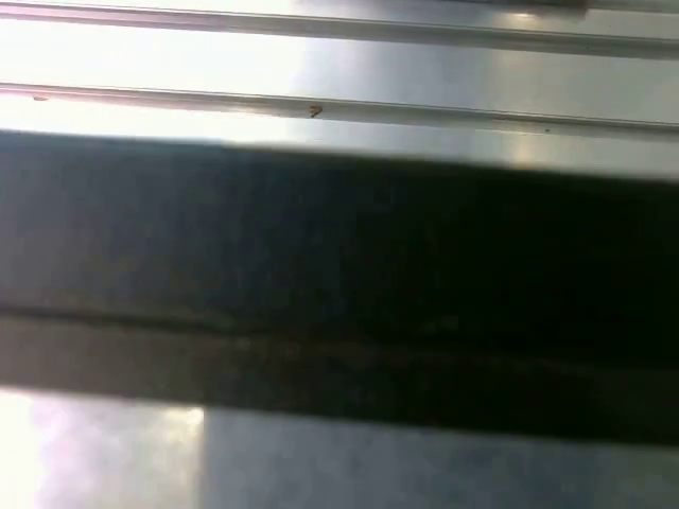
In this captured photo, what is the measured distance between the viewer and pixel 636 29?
0.649 feet

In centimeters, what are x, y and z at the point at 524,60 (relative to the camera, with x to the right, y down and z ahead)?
(9.0, -9.6, 20.0)

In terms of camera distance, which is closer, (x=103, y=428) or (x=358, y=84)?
(x=103, y=428)

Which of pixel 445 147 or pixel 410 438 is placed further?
pixel 445 147

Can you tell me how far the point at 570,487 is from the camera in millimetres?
163

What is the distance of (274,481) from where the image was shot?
0.542 ft

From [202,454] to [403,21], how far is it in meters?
0.214

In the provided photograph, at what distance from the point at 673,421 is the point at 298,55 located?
0.225 metres

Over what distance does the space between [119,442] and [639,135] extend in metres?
0.269

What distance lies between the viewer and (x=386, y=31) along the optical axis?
20.1cm

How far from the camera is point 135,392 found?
0.171 m

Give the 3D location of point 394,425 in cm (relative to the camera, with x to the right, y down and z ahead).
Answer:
(2.2, 6.6, 16.7)

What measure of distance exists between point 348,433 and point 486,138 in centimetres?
14.6

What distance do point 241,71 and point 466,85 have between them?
0.355 ft

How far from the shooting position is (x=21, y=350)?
17.4 cm

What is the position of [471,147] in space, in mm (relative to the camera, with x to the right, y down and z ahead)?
(63, -53, 197)

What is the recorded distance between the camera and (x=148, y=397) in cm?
17.1

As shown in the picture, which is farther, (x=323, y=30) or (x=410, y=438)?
(x=323, y=30)

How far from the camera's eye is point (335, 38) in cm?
20.2

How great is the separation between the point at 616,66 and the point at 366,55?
119 millimetres

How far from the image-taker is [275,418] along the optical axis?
168 millimetres
